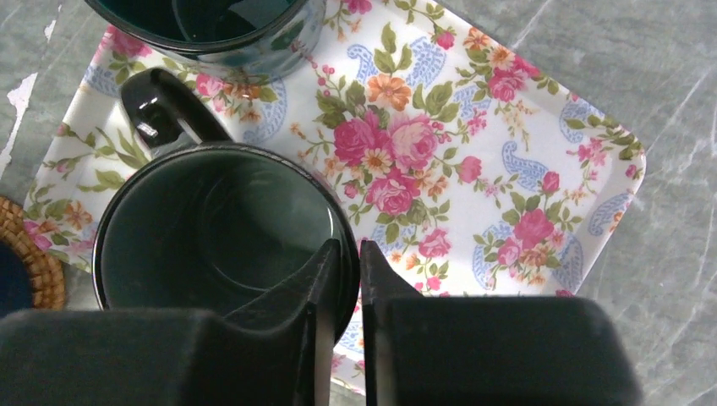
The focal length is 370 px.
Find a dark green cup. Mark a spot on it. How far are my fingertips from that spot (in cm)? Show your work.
Where the fingertips would meet: pixel (350, 247), depth ≈ 14.9 cm
Dark green cup: pixel (222, 216), depth ≈ 17.9 cm
Ahead = object depth - fingertip depth = 17.9 - 14.9 = 3.0 cm
Right of the fingertips ≈ -6.4 cm
Down from the fingertips ≈ -1.1 cm
Distance = √(ahead² + right² + down²) = √(3.0² + (-6.4)² + (-1.1)²) = 7.2 cm
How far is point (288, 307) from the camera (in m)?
0.08
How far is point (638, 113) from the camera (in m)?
0.23
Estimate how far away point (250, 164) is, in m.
0.17
